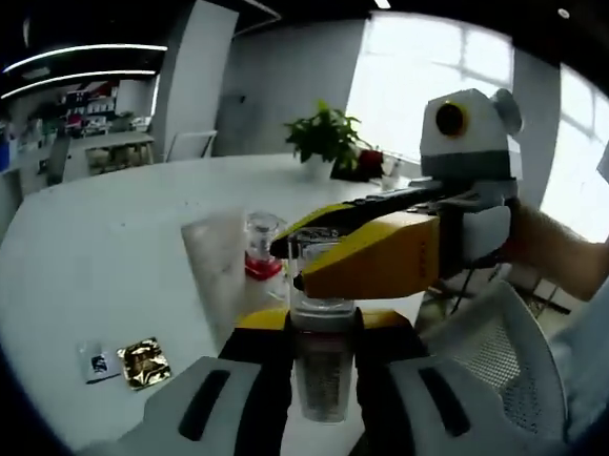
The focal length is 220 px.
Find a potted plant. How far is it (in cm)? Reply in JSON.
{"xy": [325, 138], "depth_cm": 93.6}
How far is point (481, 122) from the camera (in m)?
0.102
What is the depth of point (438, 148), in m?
0.138
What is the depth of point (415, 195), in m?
0.130
